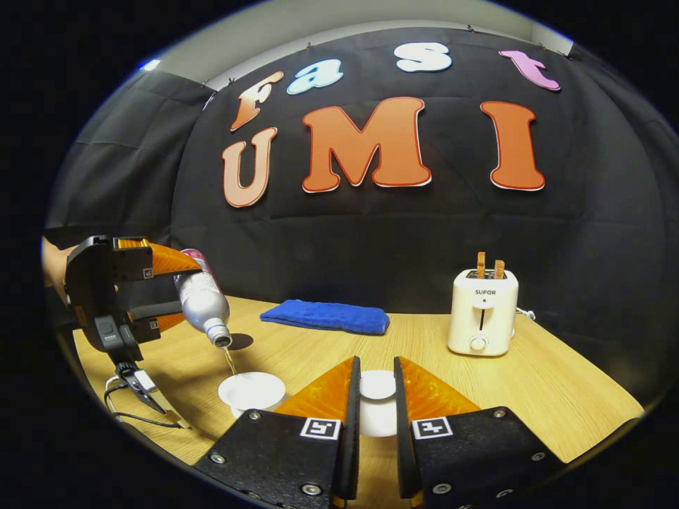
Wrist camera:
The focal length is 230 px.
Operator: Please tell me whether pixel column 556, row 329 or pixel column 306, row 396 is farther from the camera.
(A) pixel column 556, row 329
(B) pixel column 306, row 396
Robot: A
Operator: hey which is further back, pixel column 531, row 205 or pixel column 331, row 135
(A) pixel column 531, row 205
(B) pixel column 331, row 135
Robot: B
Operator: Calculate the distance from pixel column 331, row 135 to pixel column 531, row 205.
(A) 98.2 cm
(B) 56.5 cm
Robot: B
